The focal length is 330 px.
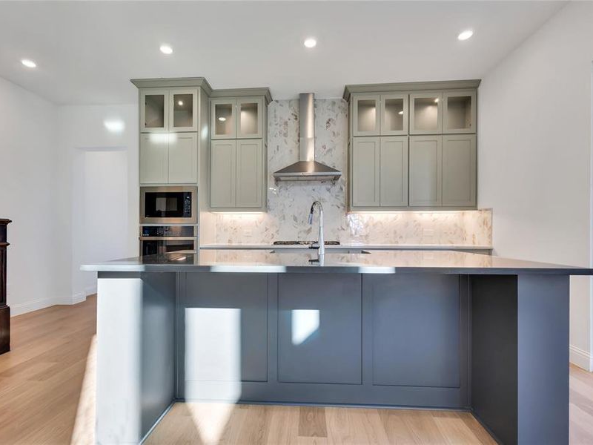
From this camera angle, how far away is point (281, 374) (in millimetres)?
1964

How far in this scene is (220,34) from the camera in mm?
3029

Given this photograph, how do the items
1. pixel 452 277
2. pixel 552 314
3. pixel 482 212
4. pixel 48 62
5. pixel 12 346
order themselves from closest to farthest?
pixel 552 314 → pixel 452 277 → pixel 12 346 → pixel 48 62 → pixel 482 212

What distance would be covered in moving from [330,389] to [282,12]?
286cm

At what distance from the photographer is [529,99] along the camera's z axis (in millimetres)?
3159

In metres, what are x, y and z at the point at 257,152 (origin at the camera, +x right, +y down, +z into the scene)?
(-0.52, -0.92, 4.32)

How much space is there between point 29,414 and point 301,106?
409 cm

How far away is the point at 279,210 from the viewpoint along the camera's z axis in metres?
4.65

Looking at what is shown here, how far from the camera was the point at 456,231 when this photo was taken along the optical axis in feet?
14.8

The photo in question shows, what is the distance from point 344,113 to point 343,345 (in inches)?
138

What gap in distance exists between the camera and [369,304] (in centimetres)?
194

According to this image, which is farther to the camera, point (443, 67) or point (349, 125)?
point (349, 125)

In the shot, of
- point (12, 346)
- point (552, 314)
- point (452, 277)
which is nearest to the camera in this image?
point (552, 314)

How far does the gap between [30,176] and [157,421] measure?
4.07m

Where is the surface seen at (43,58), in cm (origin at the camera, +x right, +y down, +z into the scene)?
(-271, -175, 340)

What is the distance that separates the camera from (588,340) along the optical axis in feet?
8.44

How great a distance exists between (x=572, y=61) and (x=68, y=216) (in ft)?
19.7

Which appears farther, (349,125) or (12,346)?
(349,125)

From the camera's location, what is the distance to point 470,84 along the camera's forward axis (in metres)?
4.12

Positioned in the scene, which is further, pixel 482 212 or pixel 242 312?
pixel 482 212

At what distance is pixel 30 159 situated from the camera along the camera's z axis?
13.9 ft

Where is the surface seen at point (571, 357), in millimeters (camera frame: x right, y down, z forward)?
(2220, 1097, 2750)

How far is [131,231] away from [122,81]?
196cm
